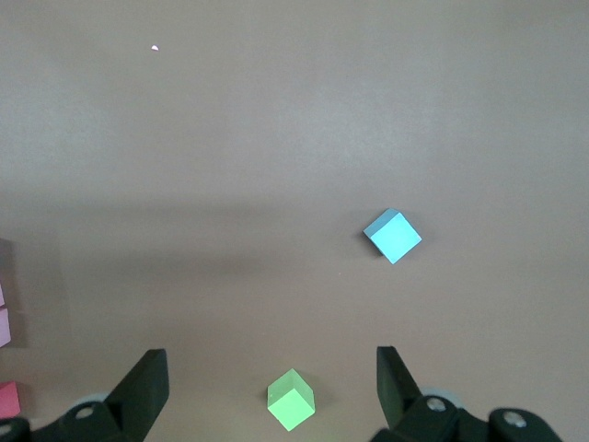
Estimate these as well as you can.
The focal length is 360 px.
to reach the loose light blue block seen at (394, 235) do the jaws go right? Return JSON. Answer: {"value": true}
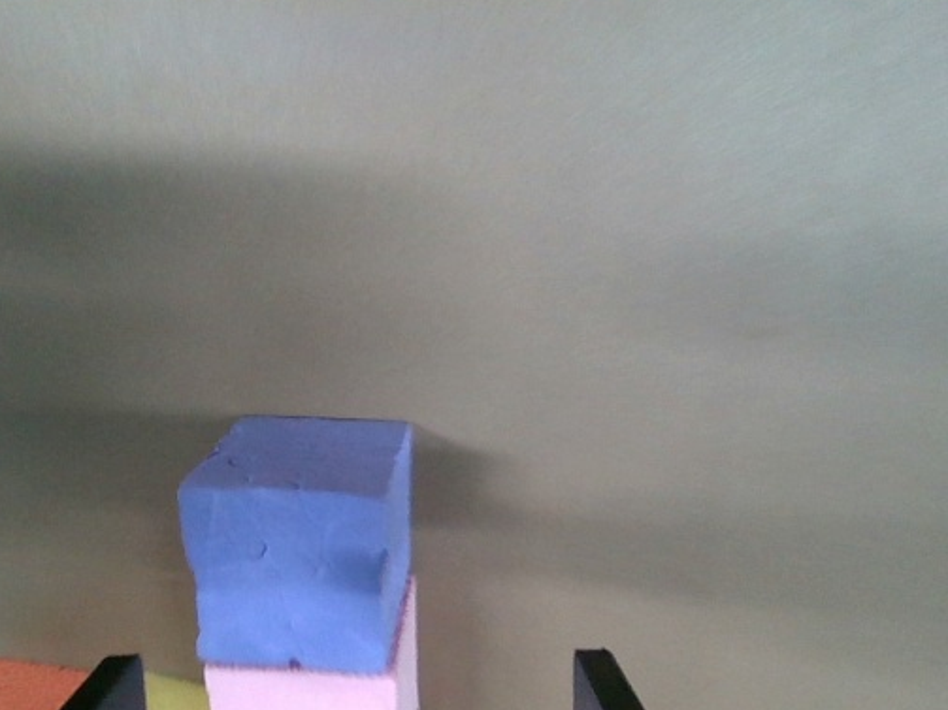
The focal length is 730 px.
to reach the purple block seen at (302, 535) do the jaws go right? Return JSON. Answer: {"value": false}
